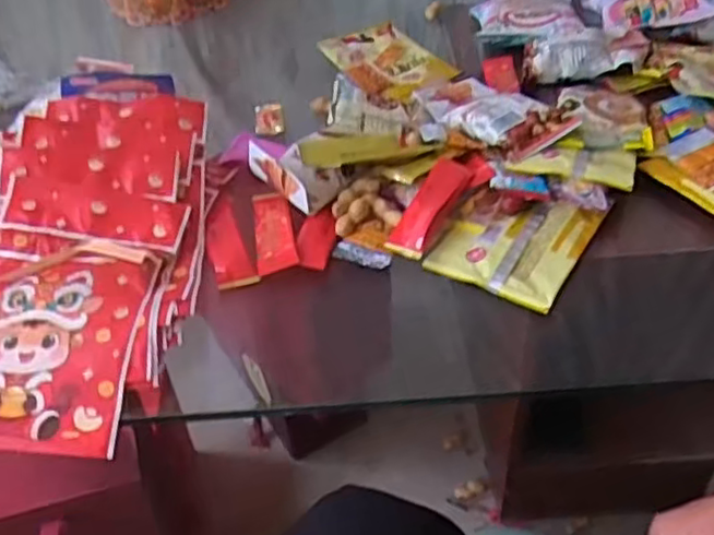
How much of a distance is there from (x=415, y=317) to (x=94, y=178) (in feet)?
1.72

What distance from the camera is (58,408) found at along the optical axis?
47.9 centimetres

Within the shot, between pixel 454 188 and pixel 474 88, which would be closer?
pixel 454 188

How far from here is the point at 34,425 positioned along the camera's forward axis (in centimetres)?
47.4

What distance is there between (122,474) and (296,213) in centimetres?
24.4

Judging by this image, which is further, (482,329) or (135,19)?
(482,329)

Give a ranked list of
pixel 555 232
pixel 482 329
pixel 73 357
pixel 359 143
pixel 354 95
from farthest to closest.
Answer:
pixel 482 329 → pixel 354 95 → pixel 359 143 → pixel 555 232 → pixel 73 357

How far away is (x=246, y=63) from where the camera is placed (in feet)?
3.45

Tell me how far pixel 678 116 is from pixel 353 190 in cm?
29.5

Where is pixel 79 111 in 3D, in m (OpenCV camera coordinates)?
(-0.238, -0.133, 0.623)

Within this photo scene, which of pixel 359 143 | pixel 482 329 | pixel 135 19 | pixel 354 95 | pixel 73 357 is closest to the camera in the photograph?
pixel 73 357

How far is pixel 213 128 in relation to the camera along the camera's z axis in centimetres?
106.9

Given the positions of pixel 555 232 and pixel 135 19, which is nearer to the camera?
pixel 555 232

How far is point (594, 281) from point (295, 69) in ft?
1.93

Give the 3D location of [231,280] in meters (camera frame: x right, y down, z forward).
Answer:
(-0.096, 0.010, 0.561)

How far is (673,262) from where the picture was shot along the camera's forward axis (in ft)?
1.99

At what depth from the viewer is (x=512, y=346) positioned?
0.98m

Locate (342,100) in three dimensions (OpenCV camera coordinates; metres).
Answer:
(-0.014, -0.156, 0.682)

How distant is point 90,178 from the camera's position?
0.59 metres

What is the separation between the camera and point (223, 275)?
564mm

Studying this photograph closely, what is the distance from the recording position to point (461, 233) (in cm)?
57.6

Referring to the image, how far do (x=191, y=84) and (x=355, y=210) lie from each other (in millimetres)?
551

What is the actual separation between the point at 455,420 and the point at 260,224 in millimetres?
462
